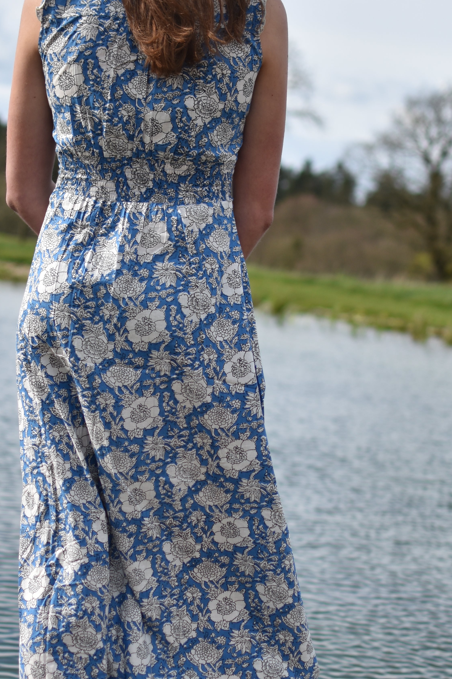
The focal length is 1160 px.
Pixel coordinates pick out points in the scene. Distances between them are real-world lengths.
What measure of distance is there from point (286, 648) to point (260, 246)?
1127 inches

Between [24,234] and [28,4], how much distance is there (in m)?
32.4

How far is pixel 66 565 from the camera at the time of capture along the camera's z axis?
1881mm

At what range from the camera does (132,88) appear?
6.28 ft

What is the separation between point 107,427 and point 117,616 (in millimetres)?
314

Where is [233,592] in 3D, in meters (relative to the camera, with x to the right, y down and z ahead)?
(0.01, 0.43, 1.96)

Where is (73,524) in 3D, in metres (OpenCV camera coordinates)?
(-0.25, 0.30, 1.88)

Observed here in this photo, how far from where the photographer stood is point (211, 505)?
1946mm

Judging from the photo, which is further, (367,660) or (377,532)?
(377,532)

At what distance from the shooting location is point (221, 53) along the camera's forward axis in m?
1.94

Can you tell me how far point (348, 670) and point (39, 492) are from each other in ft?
5.61

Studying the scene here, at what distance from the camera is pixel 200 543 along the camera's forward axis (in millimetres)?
1942

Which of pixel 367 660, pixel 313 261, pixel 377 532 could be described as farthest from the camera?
pixel 313 261

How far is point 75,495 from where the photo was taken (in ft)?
6.22

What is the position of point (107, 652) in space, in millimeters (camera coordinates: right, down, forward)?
(-193, 508, 1870)

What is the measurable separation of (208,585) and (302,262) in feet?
92.3

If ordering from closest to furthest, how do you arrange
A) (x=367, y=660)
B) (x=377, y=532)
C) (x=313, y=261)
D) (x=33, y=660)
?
(x=33, y=660) → (x=367, y=660) → (x=377, y=532) → (x=313, y=261)

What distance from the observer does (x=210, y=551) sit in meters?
1.95

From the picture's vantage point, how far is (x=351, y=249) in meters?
31.0

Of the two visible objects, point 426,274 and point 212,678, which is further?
point 426,274

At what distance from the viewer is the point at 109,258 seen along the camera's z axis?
6.23ft

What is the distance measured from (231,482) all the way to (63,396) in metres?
0.32
